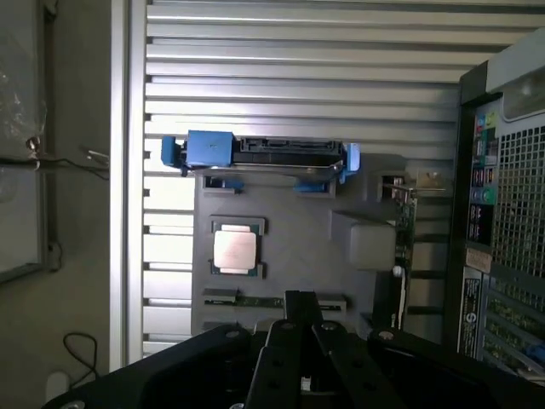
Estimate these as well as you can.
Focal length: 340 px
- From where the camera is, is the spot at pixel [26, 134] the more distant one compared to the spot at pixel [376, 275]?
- yes
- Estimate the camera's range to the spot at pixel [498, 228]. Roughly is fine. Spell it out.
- twenty-nine centimetres
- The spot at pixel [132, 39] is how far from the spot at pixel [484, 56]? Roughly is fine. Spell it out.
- thirty-seven centimetres
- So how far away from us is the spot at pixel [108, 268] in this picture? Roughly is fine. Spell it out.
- one hundred twenty-five centimetres
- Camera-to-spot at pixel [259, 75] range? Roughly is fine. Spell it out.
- thirty-five centimetres
